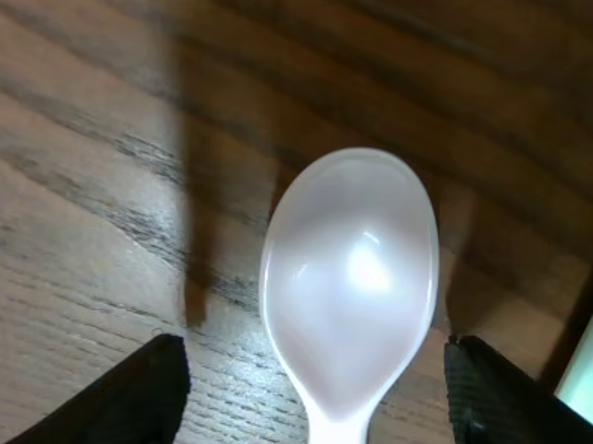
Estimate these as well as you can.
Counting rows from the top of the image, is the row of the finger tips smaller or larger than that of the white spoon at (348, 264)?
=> larger
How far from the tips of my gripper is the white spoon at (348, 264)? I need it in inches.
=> 0.9
